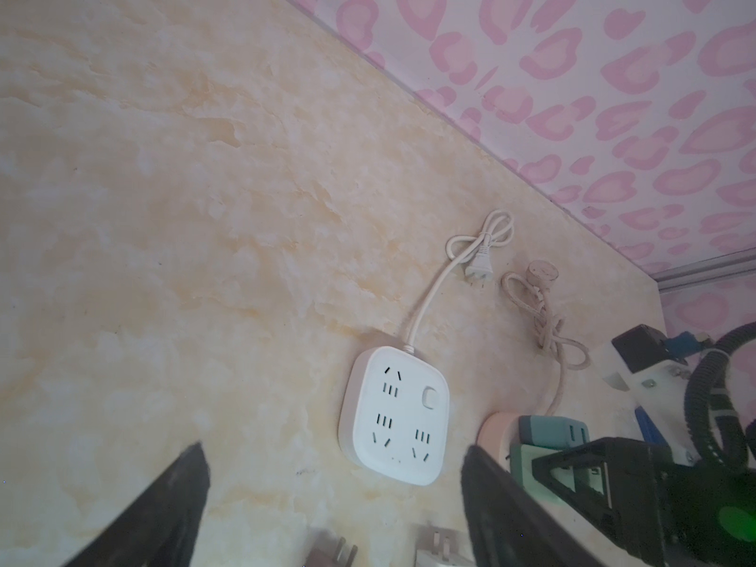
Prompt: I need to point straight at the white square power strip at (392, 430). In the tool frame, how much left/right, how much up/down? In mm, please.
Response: Right by 54mm; down by 138mm

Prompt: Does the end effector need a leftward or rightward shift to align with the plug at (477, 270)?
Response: Right

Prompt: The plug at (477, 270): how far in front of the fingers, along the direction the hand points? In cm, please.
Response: 29cm

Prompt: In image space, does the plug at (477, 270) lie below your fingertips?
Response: No

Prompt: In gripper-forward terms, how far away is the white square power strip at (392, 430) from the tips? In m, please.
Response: 0.13m

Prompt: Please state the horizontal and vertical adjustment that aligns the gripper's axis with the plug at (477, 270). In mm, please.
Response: Right by 185mm; down by 74mm

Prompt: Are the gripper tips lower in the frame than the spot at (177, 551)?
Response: No

